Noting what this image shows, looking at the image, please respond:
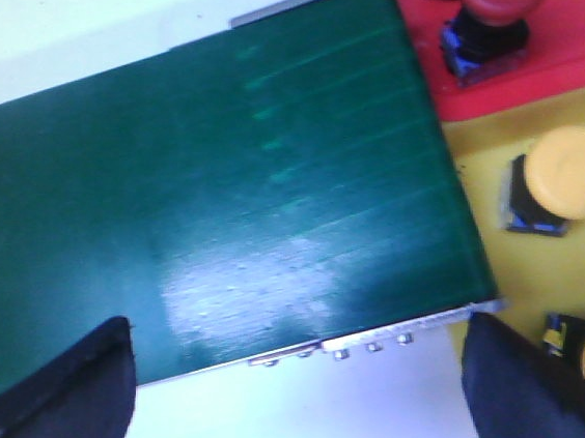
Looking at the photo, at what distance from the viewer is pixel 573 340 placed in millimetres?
225

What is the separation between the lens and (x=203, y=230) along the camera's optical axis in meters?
0.232

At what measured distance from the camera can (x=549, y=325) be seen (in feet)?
0.826

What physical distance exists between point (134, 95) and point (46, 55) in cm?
13.6

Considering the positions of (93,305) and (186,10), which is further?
(186,10)

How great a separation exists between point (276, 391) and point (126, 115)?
0.167 meters

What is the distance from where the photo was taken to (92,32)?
33.7 centimetres

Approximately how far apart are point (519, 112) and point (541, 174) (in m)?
0.068

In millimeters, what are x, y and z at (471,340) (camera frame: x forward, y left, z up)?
(113, -39, -27)

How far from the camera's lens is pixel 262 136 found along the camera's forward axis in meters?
0.234

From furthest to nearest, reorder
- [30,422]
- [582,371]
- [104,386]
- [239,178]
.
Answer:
[239,178]
[582,371]
[104,386]
[30,422]

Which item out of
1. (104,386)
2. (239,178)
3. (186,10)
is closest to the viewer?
(104,386)

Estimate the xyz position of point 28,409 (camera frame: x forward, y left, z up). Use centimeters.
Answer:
(7.7, 3.9, -2.8)

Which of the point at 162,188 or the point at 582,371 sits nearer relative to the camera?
the point at 582,371

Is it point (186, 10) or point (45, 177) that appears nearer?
point (45, 177)

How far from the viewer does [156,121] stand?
0.243 m

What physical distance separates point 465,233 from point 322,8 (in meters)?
0.122

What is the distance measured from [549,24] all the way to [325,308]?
21.0 cm

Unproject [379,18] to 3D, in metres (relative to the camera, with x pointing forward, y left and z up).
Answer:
(0.234, -0.040, 0.092)

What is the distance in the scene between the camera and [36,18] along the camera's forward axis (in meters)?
0.345

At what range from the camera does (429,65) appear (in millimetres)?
295

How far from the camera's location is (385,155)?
225 millimetres

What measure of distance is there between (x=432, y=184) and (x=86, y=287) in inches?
6.38
